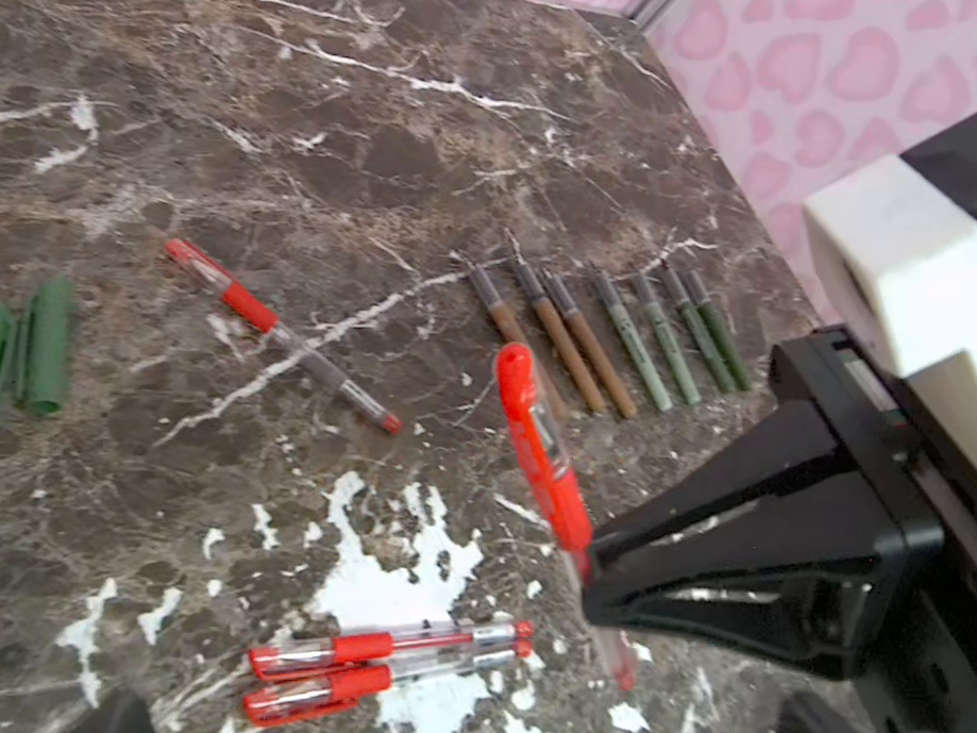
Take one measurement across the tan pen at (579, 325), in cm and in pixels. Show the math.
True size ≈ 11.5 cm
Edge pixels: (548, 272), (633, 417)
Size in the image = √((633 - 548)² + (417 - 272)²) = 168 px
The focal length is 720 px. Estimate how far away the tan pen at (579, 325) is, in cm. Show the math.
Depth = focal length · true size / size in the image = 720 · 11.5 / 168 = 49.3 cm
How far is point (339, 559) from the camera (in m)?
0.343
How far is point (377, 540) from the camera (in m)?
0.357
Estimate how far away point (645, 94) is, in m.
0.795
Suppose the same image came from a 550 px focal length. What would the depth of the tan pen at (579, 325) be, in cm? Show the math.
Depth = focal length · true size / size in the image = 550 · 11.5 / 168 = 37.6 cm
